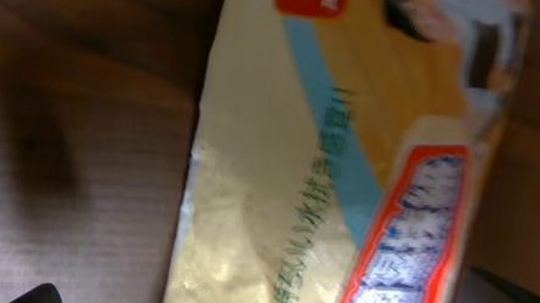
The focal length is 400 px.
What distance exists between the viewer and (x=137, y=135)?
12.5 centimetres

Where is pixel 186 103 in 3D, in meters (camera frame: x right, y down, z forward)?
(-0.028, -0.016, 0.129)

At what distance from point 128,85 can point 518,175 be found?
0.621 feet

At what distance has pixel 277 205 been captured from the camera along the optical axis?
106 millimetres

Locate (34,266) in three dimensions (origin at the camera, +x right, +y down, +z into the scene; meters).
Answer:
(-0.075, 0.036, 0.119)

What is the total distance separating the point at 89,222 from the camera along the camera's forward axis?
12.3cm

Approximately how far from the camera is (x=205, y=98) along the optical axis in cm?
11.3

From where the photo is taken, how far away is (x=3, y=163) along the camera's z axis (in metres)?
0.111

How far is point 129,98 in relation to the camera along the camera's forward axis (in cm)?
12.2

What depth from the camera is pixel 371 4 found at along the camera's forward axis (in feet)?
0.304

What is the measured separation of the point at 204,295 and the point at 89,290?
43mm

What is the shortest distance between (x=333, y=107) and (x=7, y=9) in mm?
92

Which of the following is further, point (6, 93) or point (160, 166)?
point (160, 166)

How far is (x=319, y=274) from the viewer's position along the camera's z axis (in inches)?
4.18

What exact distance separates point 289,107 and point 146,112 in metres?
0.050

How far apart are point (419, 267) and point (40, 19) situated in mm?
131

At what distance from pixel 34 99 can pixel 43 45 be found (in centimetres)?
1.6

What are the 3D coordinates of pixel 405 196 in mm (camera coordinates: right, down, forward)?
(35, 12, 104)

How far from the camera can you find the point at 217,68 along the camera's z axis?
0.355 ft
